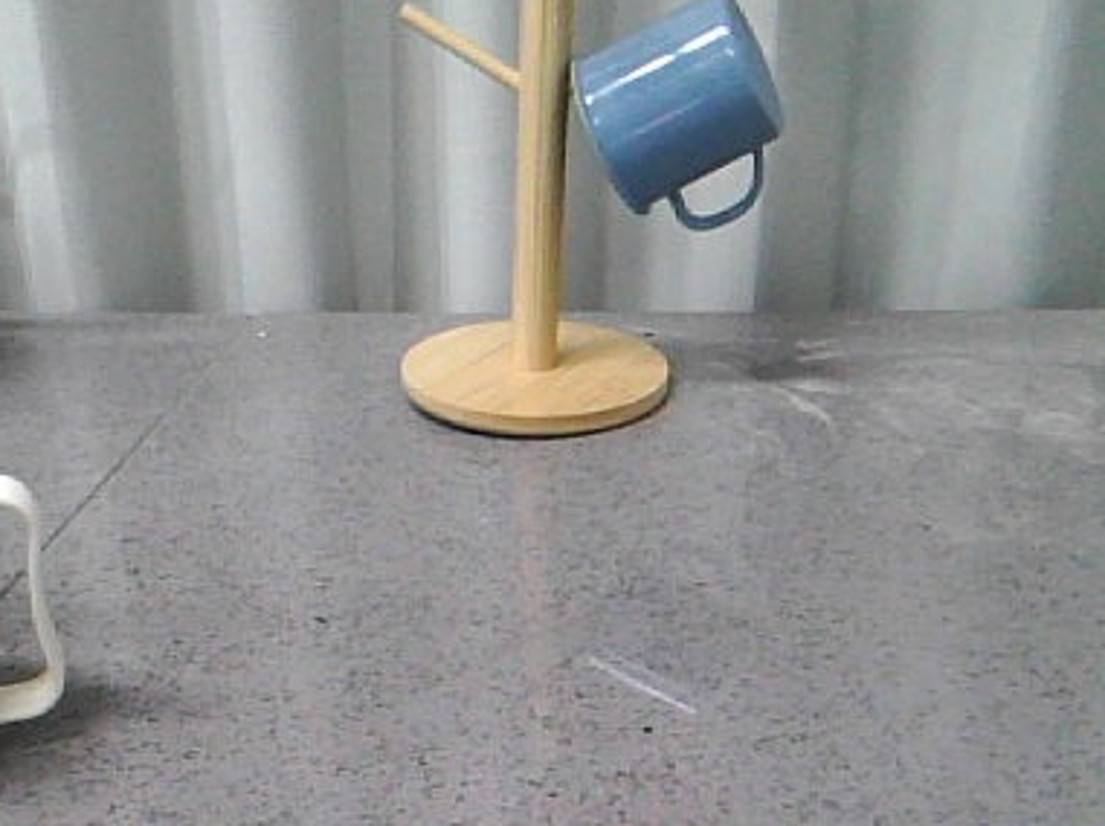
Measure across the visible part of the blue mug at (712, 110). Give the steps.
Actual size ~ 7.2 cm
Edge pixels: (606, 164), (772, 81)
Size in the image = sqrt((772 - 606)**2 + (164 - 81)**2) = 186 px
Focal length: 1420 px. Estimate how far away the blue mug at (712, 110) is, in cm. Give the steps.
Distance = focal length * actual size / size in the image = 1420 * 7.2 / 186 = 55.0 cm
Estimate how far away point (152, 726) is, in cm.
44.0
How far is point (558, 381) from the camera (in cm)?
66.2
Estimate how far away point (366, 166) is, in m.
0.804
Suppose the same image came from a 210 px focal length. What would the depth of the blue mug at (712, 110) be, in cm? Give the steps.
Distance = focal length * actual size / size in the image = 210 * 7.2 / 186 = 8.1 cm
